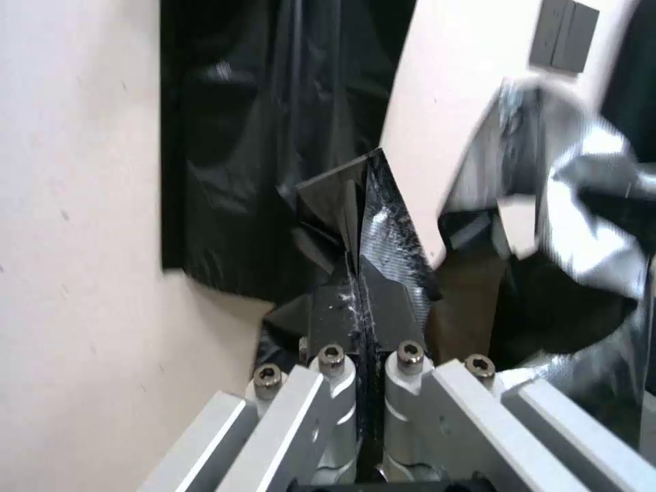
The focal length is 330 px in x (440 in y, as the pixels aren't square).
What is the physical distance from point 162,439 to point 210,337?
0.473 feet

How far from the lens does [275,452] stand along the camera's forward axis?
2.88 inches

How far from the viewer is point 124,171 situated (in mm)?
380

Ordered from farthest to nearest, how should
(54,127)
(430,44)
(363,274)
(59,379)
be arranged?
(430,44) > (59,379) > (54,127) > (363,274)

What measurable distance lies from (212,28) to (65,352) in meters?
0.342

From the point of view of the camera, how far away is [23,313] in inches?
14.79

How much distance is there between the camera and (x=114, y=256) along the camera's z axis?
0.402m

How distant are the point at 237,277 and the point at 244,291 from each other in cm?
1.6

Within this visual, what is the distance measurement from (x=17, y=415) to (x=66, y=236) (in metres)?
0.187

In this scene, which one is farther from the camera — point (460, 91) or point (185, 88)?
point (460, 91)

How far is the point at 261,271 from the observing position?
0.422 metres

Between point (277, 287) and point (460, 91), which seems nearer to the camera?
point (277, 287)

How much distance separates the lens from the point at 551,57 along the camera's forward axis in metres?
0.651

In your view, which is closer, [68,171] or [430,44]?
[68,171]

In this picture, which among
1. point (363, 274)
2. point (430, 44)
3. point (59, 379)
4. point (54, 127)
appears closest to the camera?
point (363, 274)

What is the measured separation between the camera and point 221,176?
1.290 feet

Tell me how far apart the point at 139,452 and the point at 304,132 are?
432 millimetres

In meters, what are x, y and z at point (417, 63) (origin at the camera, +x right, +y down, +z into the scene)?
(0.138, -0.219, 0.517)

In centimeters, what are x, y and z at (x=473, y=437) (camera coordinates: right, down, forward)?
(3.3, 3.2, 7.6)

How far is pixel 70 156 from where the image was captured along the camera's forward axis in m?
0.353

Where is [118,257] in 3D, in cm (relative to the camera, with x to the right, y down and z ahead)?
(-25.6, 0.6, 40.5)

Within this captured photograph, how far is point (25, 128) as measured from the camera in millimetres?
329

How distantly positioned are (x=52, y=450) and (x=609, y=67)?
1148mm
